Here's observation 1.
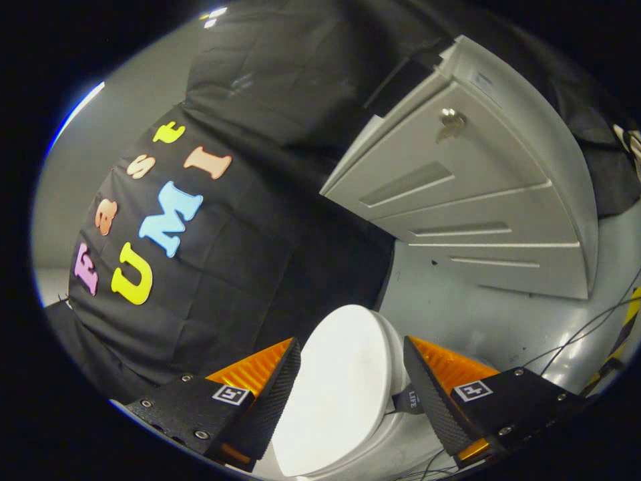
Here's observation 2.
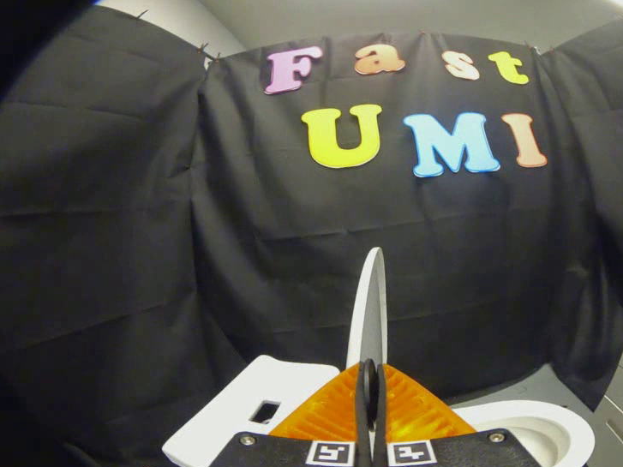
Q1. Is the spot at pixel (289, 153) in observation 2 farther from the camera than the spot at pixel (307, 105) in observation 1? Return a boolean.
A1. true

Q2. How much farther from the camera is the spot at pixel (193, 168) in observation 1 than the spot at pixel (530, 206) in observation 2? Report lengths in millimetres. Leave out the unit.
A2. 143

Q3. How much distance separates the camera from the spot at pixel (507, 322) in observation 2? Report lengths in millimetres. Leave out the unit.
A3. 893

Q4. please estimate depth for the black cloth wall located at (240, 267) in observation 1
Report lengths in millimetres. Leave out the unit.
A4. 991

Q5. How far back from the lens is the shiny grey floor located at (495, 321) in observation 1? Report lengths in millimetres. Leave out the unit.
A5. 438

